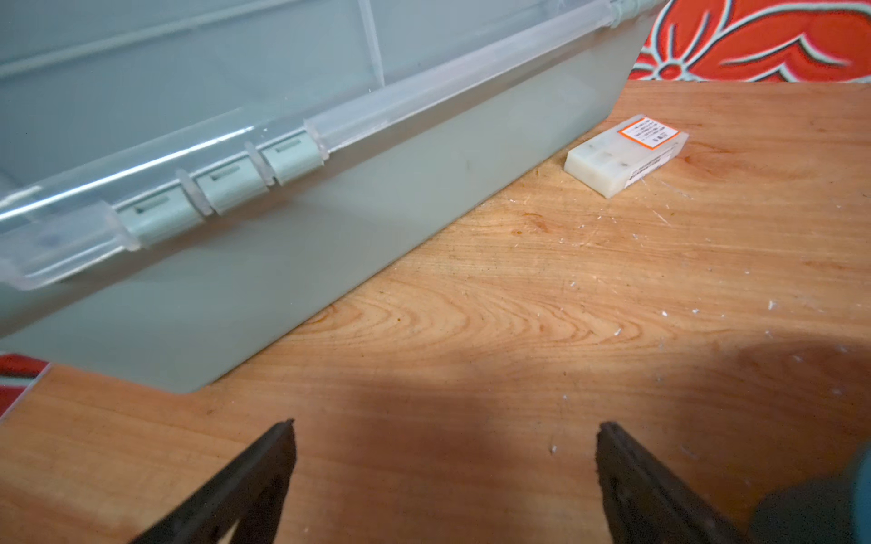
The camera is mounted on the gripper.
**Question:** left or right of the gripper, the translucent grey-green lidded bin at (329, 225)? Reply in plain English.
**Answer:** To line up with the translucent grey-green lidded bin at (329, 225), the gripper must shift left.

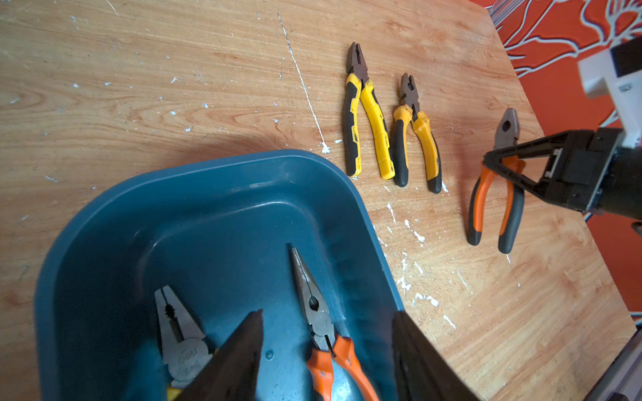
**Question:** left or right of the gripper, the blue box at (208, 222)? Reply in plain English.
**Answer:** To line up with the blue box at (208, 222), the gripper must shift left.

